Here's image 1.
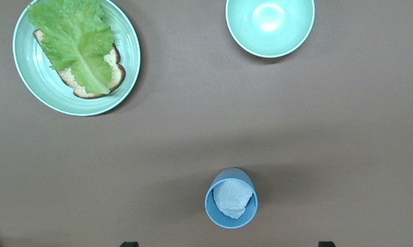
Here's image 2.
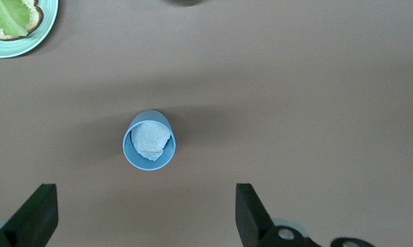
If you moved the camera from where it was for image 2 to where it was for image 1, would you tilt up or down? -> Up.
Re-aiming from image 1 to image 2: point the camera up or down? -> Down.
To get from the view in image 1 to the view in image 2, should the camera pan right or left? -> Right.
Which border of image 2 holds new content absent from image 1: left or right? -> Right.
